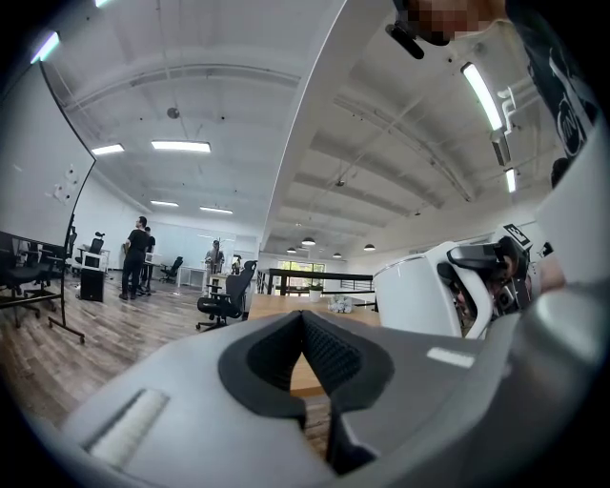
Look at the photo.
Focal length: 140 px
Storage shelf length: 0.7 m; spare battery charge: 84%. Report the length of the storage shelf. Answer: The storage shelf is 0.7 m long.
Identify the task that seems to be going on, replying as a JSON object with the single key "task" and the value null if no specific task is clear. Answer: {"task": null}
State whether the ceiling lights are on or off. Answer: Switched on
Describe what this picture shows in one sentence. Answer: A wide-angle view past a grey and black gripper shows a bright, open office with a wooden table, black office chairs, a whiteboard, white robotic equipment and several people.
which is deeper the spot @ (415,295) or the point at (403,185)
Return JSON. Answer: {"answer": "point at (403,185)"}
